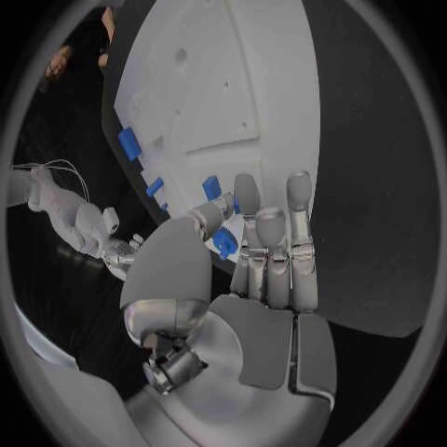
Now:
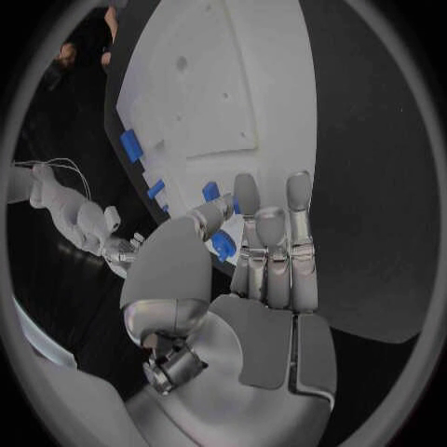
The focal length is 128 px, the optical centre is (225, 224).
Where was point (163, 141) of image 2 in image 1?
[162, 137]
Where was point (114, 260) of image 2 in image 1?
[113, 262]
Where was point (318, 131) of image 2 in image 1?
[322, 120]
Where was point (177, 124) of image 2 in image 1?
[176, 118]
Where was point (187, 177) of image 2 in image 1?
[187, 173]
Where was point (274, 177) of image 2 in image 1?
[276, 168]
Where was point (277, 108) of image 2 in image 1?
[279, 97]
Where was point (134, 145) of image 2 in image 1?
[132, 143]
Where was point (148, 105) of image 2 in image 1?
[146, 101]
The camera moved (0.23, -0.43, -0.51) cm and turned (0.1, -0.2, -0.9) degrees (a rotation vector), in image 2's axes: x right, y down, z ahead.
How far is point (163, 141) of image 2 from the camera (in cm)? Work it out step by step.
Same point in image 1: (162, 137)
Lens distortion: too large to triangulate
Estimated depth ≈ 17.7 cm
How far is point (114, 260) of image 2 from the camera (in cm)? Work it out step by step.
Same point in image 1: (113, 262)
Lens distortion: too large to triangulate
Estimated depth ≈ 24.0 cm
